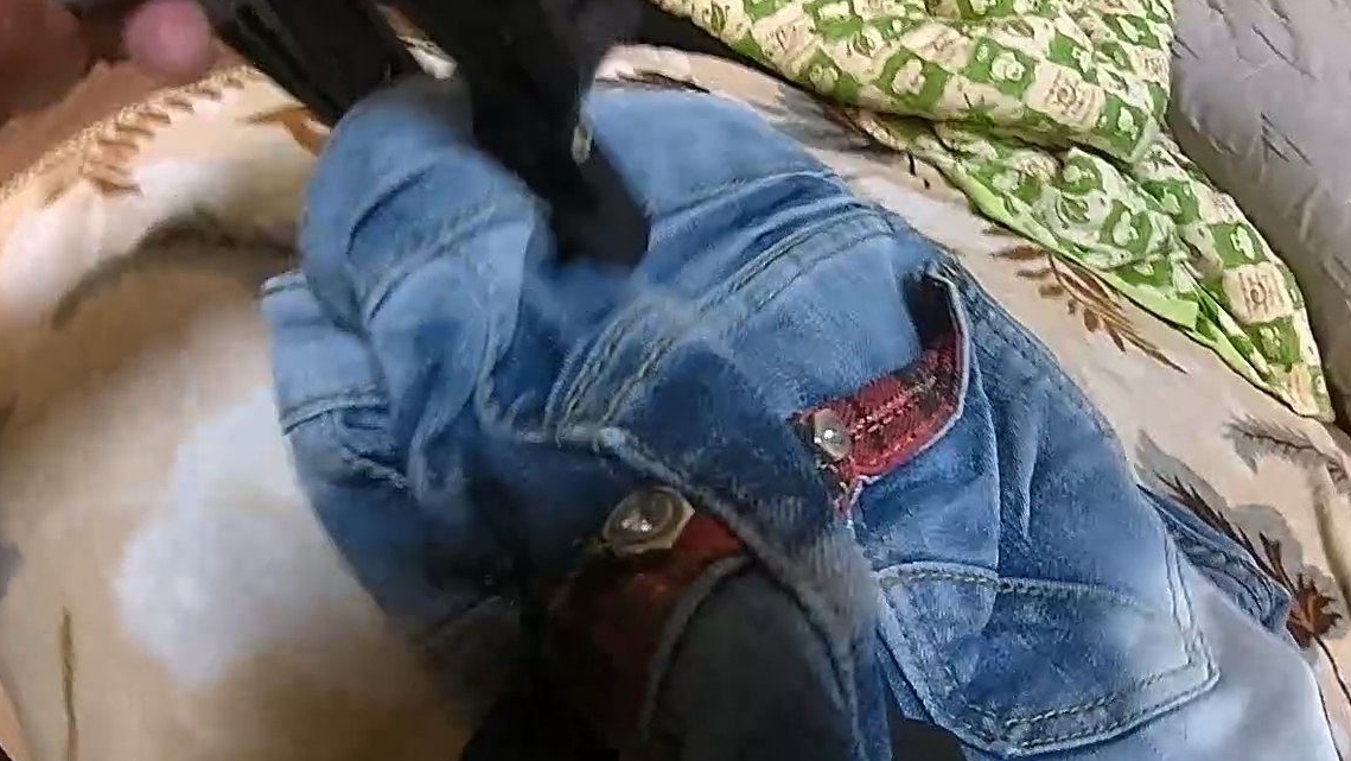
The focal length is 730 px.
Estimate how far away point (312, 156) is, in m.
0.253
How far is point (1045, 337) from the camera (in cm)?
31.6
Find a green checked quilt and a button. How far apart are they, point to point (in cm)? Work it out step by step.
Green checked quilt: at (989, 37), depth ≈ 39.8 cm
Button: at (654, 514), depth ≈ 9.4 cm
Gap across the image ≈ 35.1 cm
Depth gap = 39.8 - 9.4 = 30.4 cm
Distance = √(gap across the image² + depth gap²) = √(35.1² + 30.4²) = 46.4 cm
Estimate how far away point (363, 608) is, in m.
0.137
